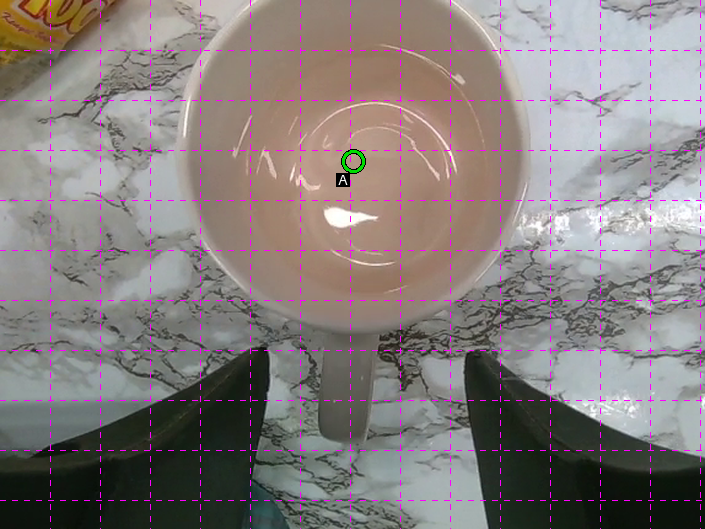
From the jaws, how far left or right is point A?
7 mm left
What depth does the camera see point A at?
198 mm
